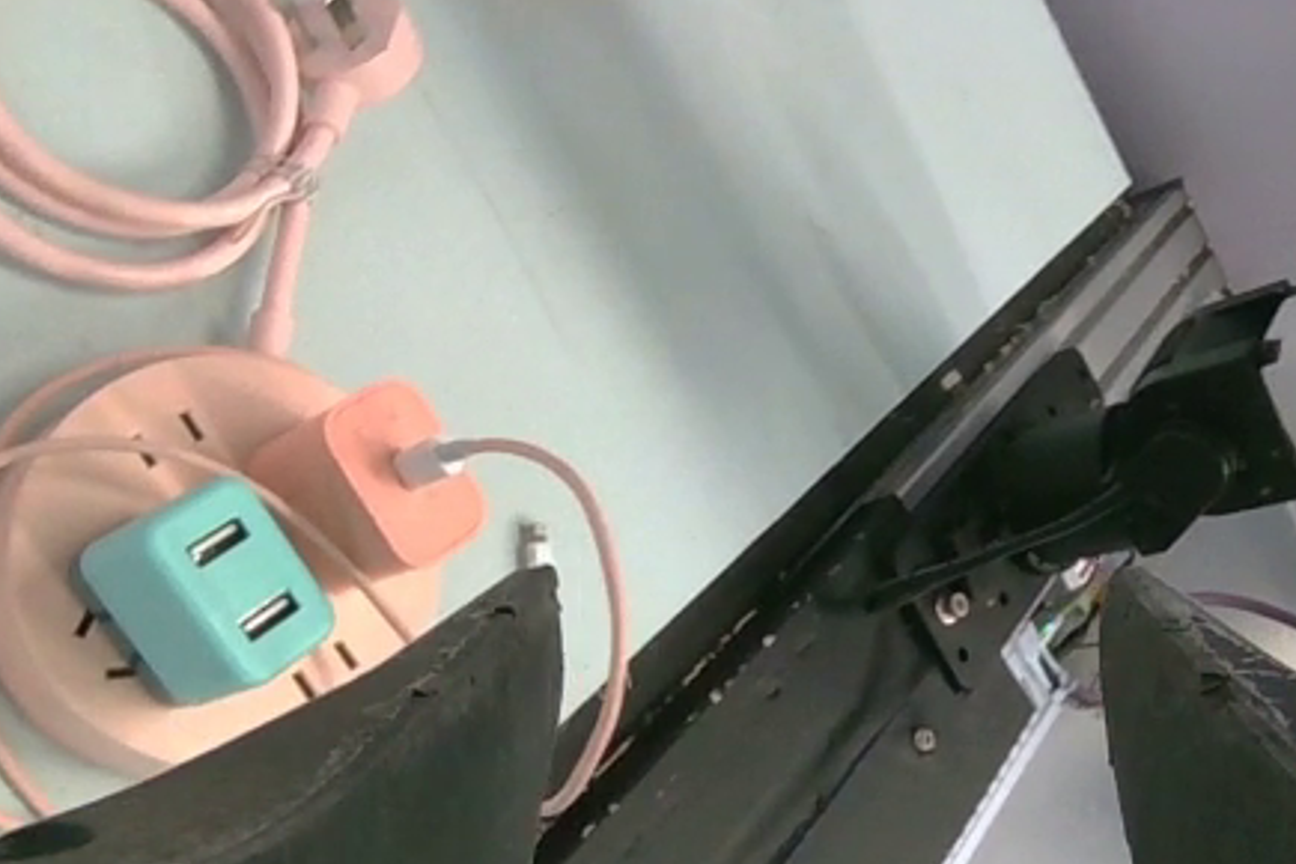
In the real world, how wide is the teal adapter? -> 42 mm
